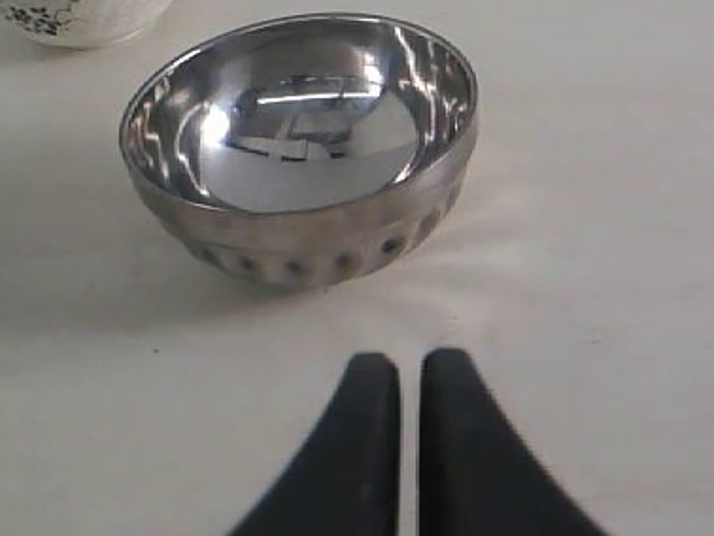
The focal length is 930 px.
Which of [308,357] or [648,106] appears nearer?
[308,357]

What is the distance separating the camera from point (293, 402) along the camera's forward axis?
0.333 m

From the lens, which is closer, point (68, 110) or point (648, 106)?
point (648, 106)

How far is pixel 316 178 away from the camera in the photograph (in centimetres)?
36.5

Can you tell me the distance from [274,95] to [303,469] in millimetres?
311

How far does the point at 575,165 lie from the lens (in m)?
0.410

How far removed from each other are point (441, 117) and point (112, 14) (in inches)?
9.36

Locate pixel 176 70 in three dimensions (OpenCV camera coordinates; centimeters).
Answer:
(-7.2, -7.9, 37.1)

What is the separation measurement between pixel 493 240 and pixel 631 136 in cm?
9.5

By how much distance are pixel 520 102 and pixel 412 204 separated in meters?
0.160

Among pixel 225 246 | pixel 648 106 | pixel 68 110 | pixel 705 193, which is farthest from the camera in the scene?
pixel 68 110

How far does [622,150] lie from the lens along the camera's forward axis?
1.356 ft

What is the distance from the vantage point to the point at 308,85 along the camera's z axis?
385mm

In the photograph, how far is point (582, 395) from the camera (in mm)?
319

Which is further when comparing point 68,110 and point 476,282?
point 68,110

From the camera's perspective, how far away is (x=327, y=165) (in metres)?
0.366

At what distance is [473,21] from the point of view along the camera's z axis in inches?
20.24

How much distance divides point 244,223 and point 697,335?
165 millimetres

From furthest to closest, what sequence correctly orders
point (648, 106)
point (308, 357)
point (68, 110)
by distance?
point (68, 110) > point (648, 106) > point (308, 357)

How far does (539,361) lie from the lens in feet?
1.089

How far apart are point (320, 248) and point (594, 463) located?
112mm

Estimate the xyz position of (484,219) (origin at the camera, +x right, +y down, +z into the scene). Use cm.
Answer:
(5.4, -2.0, 39.0)

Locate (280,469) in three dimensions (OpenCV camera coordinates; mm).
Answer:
(-24, 65, 314)
